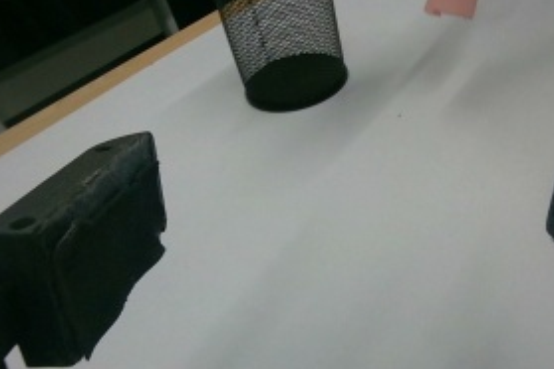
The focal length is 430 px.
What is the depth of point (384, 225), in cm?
21.2
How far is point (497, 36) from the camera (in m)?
0.342
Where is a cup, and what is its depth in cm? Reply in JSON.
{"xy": [278, 24], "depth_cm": 27.8}
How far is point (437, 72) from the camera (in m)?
0.316
